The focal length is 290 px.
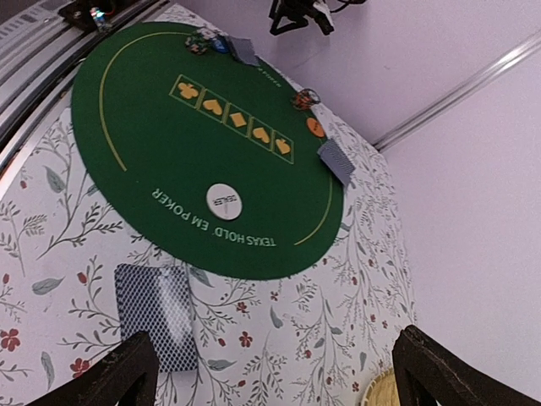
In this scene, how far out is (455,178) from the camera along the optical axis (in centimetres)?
59.8

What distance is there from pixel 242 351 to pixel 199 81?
380 millimetres

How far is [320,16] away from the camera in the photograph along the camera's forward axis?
49.2 cm

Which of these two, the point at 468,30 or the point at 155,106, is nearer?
the point at 155,106

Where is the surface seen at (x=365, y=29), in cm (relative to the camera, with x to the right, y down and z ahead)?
(22.0, -40.3, 57.0)

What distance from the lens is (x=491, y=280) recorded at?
0.436 meters

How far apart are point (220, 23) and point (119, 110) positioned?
17.12 inches

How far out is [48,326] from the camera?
16.7cm

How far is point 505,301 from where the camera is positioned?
0.393 meters

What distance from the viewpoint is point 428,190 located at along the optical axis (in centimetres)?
64.9

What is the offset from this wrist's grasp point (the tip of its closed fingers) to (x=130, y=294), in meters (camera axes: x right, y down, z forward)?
(-0.117, 0.024, 0.115)

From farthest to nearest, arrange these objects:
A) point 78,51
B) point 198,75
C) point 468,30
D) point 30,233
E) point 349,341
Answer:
point 468,30
point 198,75
point 349,341
point 78,51
point 30,233

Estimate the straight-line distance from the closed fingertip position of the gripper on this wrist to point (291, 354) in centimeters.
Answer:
25.0

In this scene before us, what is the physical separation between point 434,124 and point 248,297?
70.2cm

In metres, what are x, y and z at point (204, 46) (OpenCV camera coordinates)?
(-0.116, -0.264, 0.436)

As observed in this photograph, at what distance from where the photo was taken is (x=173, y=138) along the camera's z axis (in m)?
0.335

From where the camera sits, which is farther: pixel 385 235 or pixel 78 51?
pixel 385 235

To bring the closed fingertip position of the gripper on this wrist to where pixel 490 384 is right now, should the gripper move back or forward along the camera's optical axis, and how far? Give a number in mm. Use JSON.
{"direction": "back", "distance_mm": 45}

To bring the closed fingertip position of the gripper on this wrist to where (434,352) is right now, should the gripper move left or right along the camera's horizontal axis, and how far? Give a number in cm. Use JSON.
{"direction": "right", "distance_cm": 4.8}

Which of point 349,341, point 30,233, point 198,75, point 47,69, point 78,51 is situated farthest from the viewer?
point 198,75

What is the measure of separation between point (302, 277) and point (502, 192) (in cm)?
48.1

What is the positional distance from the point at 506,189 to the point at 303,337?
0.521m

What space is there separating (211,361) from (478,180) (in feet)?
2.095

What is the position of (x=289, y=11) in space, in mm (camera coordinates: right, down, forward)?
(33, -354, 458)

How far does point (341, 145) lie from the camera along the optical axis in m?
0.640

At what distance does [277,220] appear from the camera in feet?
1.278

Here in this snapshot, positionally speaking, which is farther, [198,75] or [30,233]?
[198,75]
